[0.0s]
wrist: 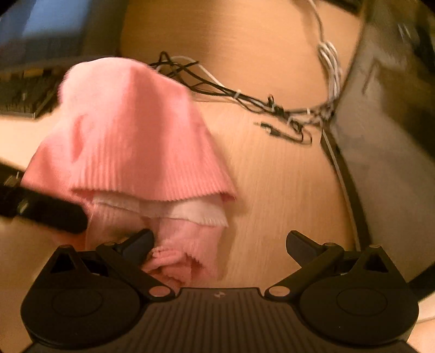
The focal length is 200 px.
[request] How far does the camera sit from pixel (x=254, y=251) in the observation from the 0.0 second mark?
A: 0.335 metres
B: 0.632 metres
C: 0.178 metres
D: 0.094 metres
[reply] C
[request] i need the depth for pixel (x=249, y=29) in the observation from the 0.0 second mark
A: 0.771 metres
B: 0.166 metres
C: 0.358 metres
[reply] C
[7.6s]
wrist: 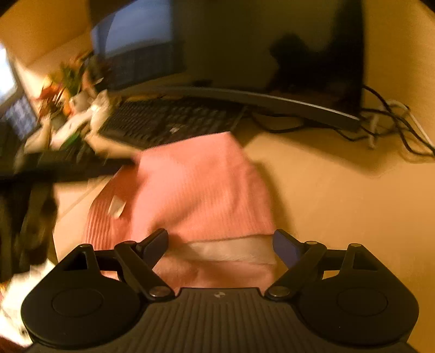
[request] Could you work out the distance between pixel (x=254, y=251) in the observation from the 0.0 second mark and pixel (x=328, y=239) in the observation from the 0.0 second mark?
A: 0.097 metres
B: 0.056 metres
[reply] A
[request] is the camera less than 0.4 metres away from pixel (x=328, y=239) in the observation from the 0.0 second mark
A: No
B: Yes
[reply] B
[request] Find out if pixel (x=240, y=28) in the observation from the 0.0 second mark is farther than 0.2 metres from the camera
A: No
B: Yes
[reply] B
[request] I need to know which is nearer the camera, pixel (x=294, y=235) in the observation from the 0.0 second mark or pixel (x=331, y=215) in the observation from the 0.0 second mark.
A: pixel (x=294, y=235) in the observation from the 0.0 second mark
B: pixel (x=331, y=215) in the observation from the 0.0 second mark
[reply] A
